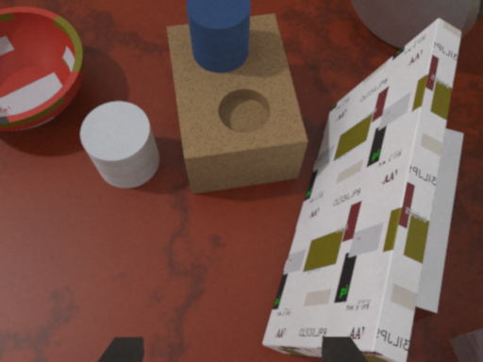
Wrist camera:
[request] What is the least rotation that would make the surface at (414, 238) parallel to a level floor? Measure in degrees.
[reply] 21
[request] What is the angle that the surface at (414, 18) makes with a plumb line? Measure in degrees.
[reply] 0
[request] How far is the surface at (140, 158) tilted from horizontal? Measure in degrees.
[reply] 90
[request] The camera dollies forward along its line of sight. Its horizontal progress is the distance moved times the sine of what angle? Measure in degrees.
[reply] 25
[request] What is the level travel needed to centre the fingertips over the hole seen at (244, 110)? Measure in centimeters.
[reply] 13
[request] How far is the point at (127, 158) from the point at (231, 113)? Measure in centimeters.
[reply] 6
